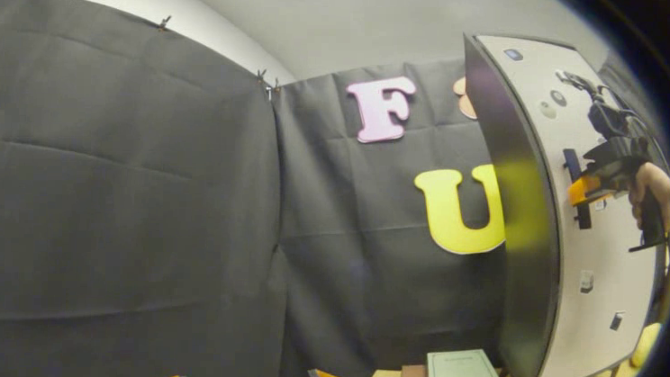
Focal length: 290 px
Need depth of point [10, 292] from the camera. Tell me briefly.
The camera's distance to point [10, 292] comes out to 0.221 m.
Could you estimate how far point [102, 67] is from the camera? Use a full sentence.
Relative to the camera, point [102, 67] sits at a depth of 0.542 m.
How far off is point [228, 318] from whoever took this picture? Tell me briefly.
Measured from the camera, point [228, 318] is 0.720 m away.
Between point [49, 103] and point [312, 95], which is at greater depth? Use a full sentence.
Looking at point [49, 103] and point [312, 95], the one further back is point [312, 95].
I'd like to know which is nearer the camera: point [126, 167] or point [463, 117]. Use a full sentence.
Looking at point [126, 167] and point [463, 117], the camera sits closer to point [126, 167].
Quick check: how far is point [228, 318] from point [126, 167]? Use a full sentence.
The real-world distance between point [228, 318] and point [126, 167] is approximately 0.572 m.
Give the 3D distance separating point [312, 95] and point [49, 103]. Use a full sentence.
The vector from point [312, 95] to point [49, 103] has a length of 1.079 m.
